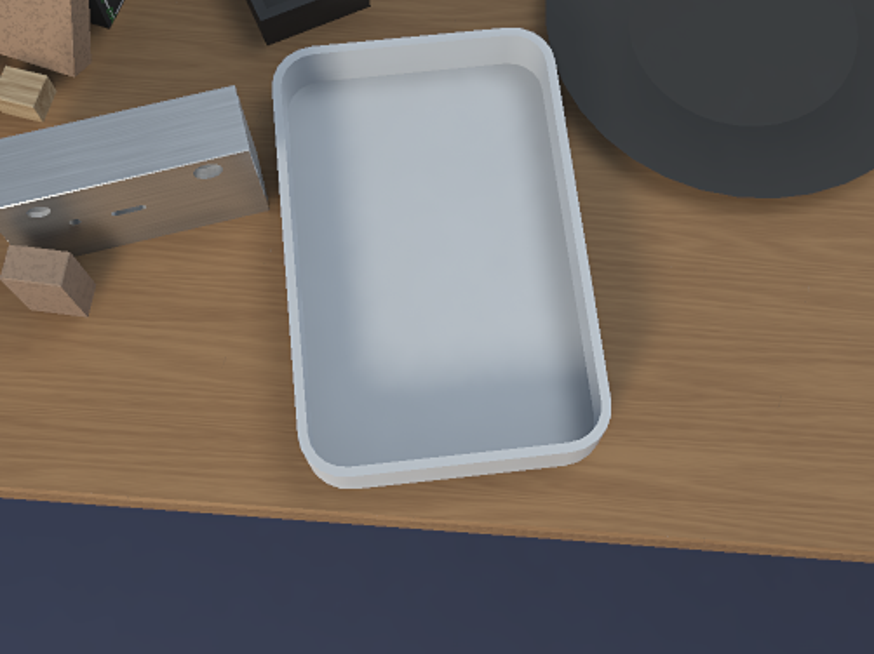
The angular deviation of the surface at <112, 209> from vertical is 1°.
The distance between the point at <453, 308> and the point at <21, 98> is 30 cm.
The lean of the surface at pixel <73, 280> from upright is 0°.
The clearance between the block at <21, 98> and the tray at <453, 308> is 14 cm.
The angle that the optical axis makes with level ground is 71°.
